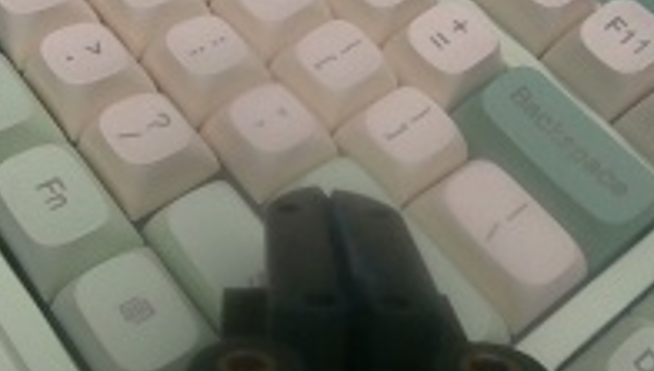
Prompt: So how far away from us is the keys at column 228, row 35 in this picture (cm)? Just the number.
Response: 13.1

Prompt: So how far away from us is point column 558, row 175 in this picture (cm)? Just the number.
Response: 12.4

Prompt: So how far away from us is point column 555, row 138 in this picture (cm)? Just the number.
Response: 12.8

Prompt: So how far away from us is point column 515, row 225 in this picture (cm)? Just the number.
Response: 11.9

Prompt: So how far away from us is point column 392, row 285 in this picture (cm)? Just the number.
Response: 7.9

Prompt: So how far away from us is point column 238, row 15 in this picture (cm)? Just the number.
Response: 13.7

